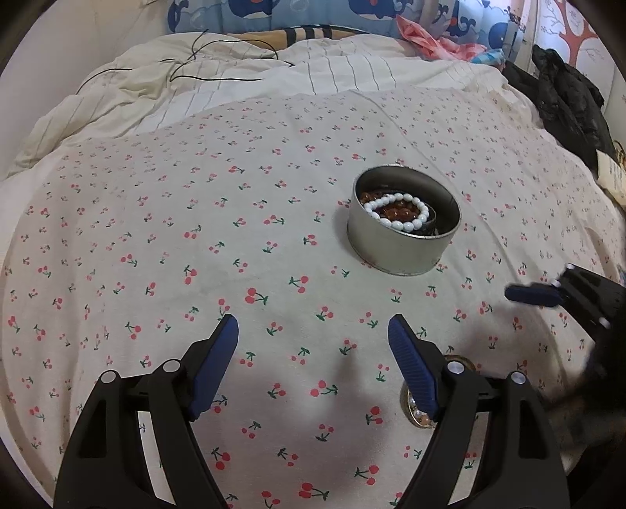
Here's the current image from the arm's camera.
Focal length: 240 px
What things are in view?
A bed with a cherry-print sheet, a striped cream cover, a metal tin, a white bead bracelet, a black cable, a dark bunched-up item, a pink cloth and black gripper parts with blue pads are in view.
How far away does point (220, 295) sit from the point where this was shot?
The depth is 7.2 in.
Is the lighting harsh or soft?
The lighting is soft and fairly even, with only faint shadows.
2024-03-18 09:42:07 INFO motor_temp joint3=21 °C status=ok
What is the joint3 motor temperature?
The joint3 motor temperature is 21 °C.
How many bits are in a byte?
Eight bits
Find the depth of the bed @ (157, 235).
The bed @ (157, 235) sits about 8.2 in away.
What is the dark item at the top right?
It looks like a bunched-up black jacket or bag with a shiny surface.
